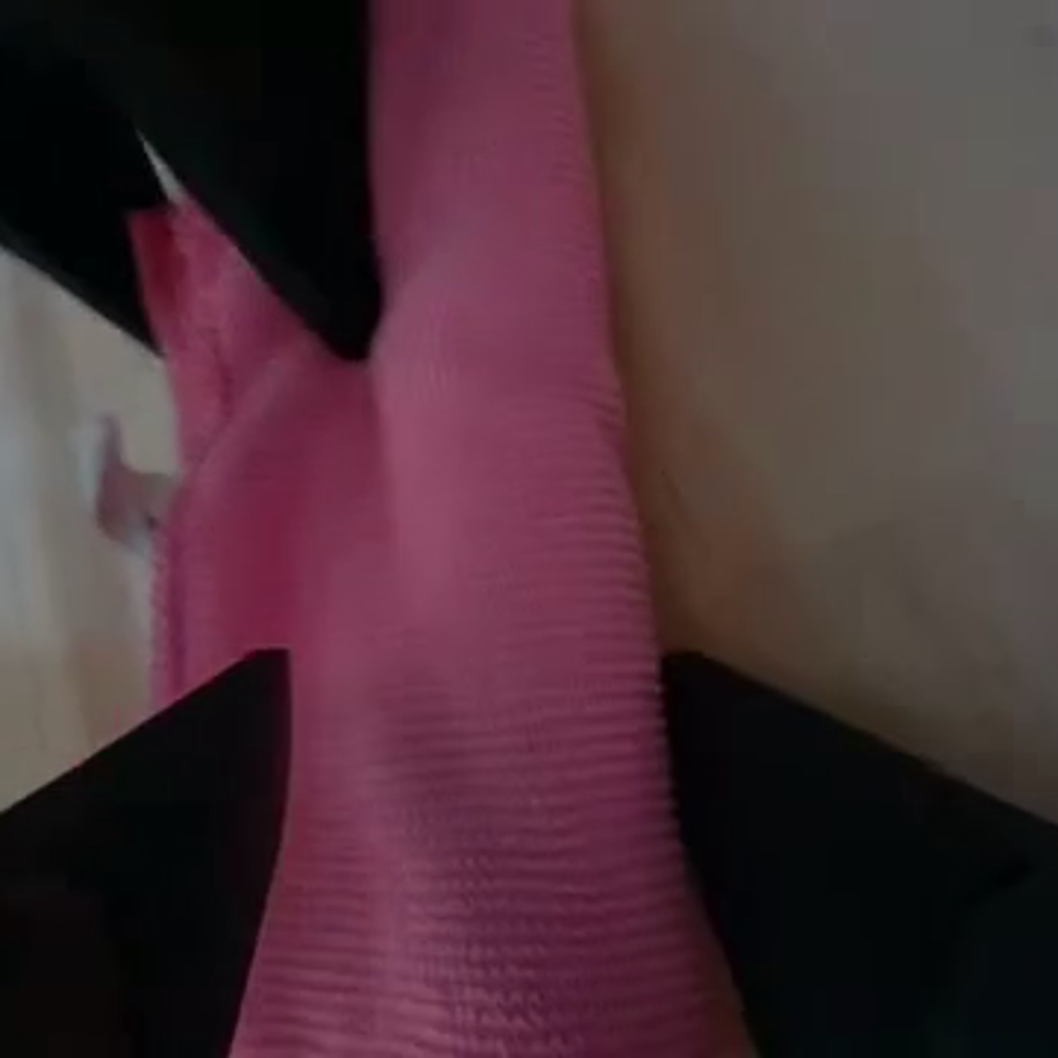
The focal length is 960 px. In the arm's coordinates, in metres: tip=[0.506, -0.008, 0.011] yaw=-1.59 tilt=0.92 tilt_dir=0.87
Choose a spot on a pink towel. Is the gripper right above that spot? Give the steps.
Pink towel: at (462, 589)
Going straight down, the gripper lands at: (501, 703)
Gap right in the picture ≈ -0.005 m
Gap up in the picture ≈ 0.014 m
Picture right, in the arm's axes = (cos(yaw), sin(yaw)) = (cos(-1.59), sin(-1.59)) = (-0.019, -1.000)
Picture up, in the arm's axes = (-sin(yaw), cos(yaw)) = (1.000, -0.019)
Move = gap right * picture right + gap up * picture up = -0.005 * (-0.019, -1.000) + 0.014 * (1.000, -0.019) = (0.014, 0.005) m
Target = tip + move = (0.506, -0.008) + (0.014, 0.005) = (0.520, -0.003) m
Distance to move = sqrt(0.014^2 + 0.005^2) = 0.015 m
Lined up (within 0.02 m)? 0.015 < 0.02, so yes
